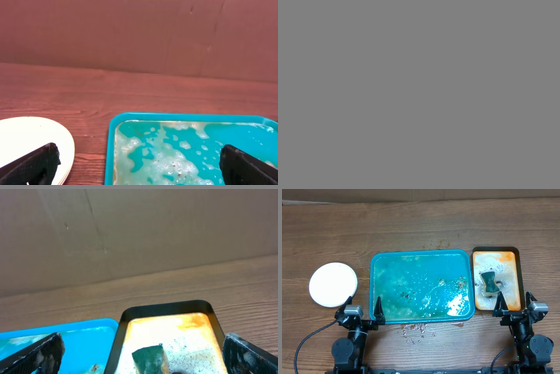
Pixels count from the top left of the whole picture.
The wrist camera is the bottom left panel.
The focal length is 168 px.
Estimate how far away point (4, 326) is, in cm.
49.5
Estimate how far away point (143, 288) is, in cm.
54.8
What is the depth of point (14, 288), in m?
0.702
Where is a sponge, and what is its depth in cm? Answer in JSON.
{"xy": [148, 358], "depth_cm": 26.0}
